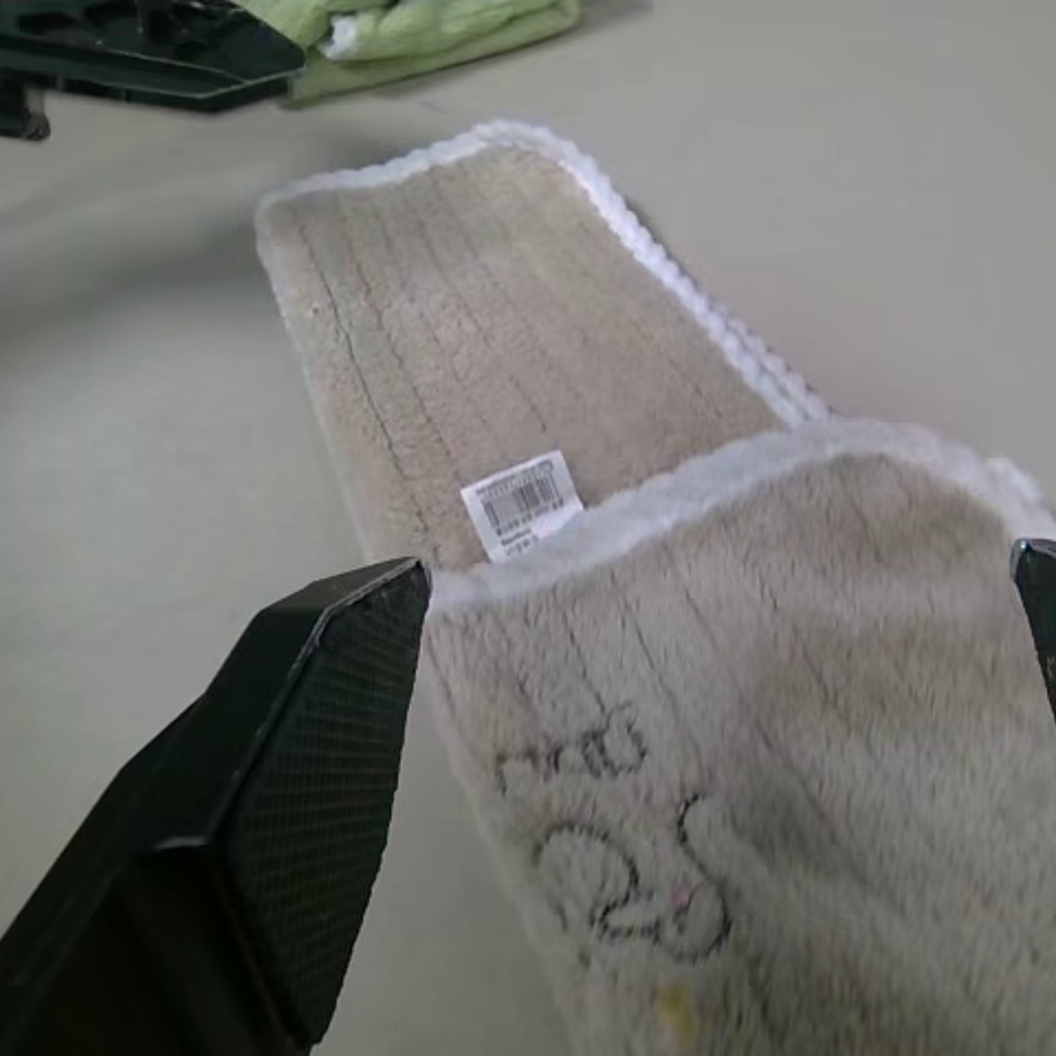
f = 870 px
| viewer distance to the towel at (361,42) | 35 centimeters. |
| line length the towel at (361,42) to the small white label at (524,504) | 26 centimeters. |
